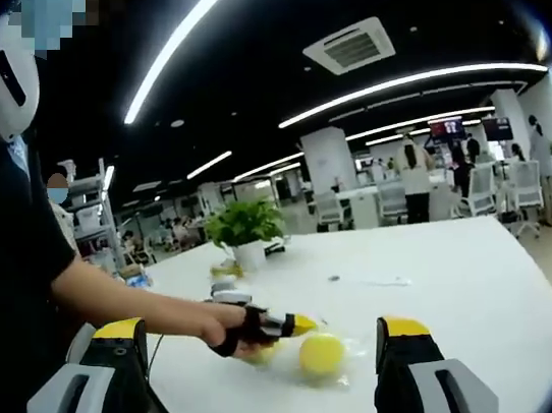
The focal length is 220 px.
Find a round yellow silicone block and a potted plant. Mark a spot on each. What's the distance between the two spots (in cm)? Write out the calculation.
Round yellow silicone block: at (323, 350), depth ≈ 30.6 cm
Potted plant: at (243, 225), depth ≈ 92.6 cm
Gap in the image plane ≈ 27.9 cm
Depth gap = 92.6 - 30.6 = 62.0 cm
Straight-line distance = √(gap in the image plane² + depth gap²) = √(27.9² + 62.0²) = 68.0 cm
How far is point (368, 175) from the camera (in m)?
5.228
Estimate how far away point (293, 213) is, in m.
5.653
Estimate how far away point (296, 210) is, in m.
5.672
